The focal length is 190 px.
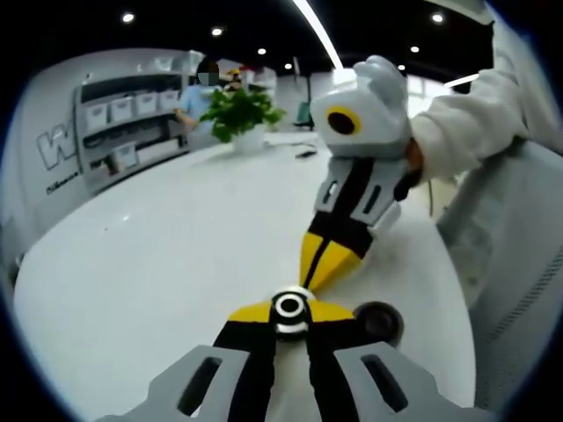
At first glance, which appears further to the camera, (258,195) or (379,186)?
(258,195)

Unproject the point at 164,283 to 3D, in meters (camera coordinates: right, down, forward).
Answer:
(-0.129, 0.072, 0.159)

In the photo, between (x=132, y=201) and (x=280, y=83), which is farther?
(x=280, y=83)

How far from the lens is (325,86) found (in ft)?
13.010

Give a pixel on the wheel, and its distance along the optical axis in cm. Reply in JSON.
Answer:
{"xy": [288, 308], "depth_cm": 12.1}

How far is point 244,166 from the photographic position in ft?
1.867

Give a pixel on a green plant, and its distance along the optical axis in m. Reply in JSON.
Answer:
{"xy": [239, 110], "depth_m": 0.648}

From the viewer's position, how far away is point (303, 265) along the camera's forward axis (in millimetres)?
149

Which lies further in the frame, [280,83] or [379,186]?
[280,83]

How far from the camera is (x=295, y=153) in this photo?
69.7 cm

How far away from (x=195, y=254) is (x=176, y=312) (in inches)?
3.31

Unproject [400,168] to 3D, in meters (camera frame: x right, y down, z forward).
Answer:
(0.089, -0.037, 0.123)

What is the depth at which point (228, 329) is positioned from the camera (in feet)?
0.247

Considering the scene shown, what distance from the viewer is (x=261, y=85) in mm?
3446

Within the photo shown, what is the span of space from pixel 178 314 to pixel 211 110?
76.7cm

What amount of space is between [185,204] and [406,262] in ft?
1.262

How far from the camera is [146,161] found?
1734 mm

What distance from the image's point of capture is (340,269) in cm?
13.0

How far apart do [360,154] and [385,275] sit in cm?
11.9
